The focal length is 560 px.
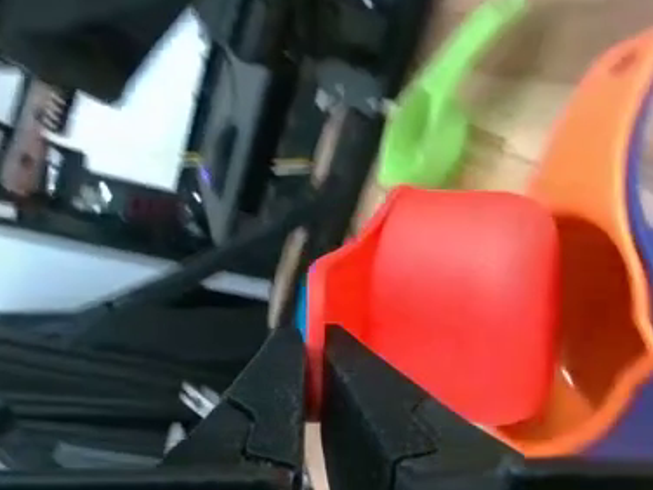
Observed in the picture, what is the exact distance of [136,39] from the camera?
21.7 cm

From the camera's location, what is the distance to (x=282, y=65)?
0.47 metres

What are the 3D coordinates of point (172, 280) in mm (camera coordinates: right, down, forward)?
(-145, 33, 516)

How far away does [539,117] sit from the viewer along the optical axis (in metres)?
0.31

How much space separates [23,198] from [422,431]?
22.1 cm

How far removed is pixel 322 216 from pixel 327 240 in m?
0.03

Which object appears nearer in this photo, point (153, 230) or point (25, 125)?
point (25, 125)

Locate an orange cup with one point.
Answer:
(622, 165)

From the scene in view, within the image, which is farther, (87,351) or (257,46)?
(87,351)

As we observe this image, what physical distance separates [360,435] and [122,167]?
10.444ft

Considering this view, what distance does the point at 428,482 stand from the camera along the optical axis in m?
0.05

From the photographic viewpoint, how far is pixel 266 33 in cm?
44.1

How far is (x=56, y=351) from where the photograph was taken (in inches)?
19.90

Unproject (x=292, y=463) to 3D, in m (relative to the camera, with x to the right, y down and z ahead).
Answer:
(-0.004, 0.023, 0.058)

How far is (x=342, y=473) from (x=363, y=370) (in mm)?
15

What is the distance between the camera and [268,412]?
6.9 cm

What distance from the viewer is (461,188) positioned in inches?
14.42
